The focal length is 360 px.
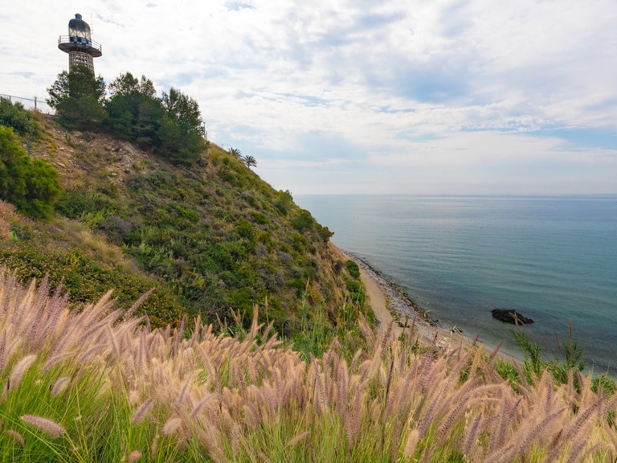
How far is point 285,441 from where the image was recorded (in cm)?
192

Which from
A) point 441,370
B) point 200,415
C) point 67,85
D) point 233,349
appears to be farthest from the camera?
point 67,85

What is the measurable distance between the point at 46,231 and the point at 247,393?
14916mm

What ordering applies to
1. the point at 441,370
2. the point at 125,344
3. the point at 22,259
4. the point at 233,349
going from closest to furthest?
the point at 441,370 < the point at 125,344 < the point at 233,349 < the point at 22,259

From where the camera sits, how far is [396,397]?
2015mm

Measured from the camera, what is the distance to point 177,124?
31913mm

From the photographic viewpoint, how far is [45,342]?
249 centimetres

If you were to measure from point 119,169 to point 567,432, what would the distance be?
28.8 meters

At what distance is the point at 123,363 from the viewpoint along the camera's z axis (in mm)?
2615

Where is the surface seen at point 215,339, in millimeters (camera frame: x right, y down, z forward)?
(-978, 1158, 3950)

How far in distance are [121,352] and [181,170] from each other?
28700mm

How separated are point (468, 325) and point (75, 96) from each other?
39620mm

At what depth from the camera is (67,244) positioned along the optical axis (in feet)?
45.2

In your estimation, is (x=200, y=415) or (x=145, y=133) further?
(x=145, y=133)

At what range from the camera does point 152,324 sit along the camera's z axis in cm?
1039

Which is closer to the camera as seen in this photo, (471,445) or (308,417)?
(471,445)

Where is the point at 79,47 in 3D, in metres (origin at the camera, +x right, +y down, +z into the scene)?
(-25.98, -21.02, 43.30)

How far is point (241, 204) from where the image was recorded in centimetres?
2922

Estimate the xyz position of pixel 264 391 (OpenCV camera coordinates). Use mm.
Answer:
(-254, 957, 2181)

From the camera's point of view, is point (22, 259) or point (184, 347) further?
point (22, 259)

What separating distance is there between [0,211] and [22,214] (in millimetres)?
1363

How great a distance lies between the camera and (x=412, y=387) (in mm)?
2094

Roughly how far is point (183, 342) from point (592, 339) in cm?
4058
